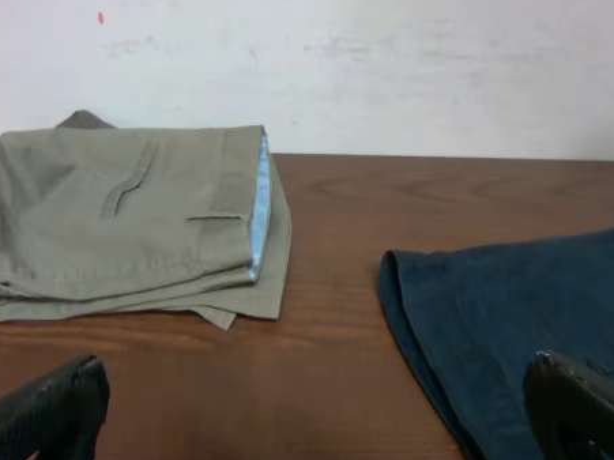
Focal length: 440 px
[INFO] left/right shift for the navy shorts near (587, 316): right 8.3 inches
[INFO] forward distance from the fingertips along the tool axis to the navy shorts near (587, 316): 8.1 inches
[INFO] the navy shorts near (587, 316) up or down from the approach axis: down
